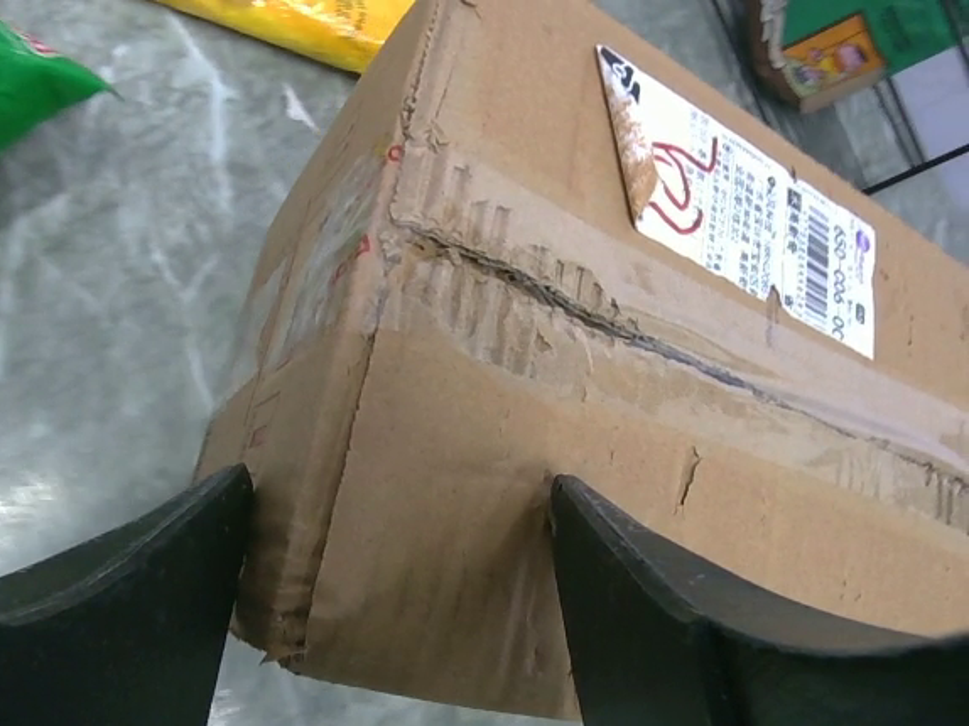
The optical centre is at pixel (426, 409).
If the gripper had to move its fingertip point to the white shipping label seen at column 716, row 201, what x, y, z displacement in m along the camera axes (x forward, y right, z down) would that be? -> (0.041, 0.090, -0.078)
